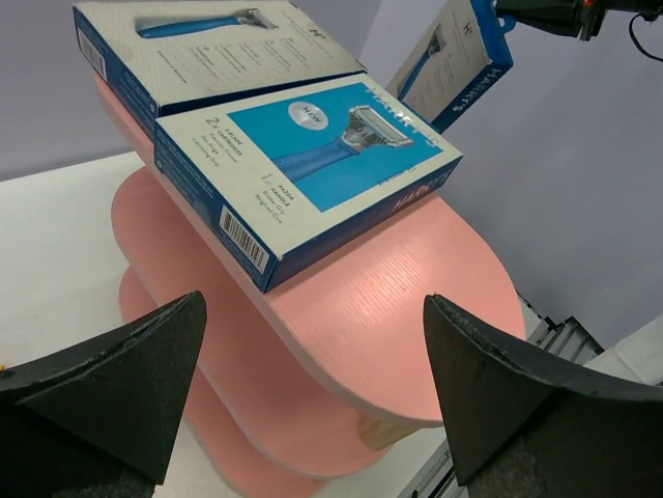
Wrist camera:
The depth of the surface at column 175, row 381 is 12.0 centimetres.
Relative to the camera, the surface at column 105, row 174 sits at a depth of 67.1 centimetres.
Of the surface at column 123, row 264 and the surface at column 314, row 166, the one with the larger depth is the surface at column 123, row 264.
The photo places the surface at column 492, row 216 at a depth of 87.6 centimetres.
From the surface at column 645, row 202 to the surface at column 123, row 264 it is 83.4 centimetres.
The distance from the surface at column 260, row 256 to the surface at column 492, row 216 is 77.8 centimetres.
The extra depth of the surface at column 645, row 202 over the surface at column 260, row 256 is 46.1 centimetres.
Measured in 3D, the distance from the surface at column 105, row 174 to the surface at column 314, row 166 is 56.5 centimetres.
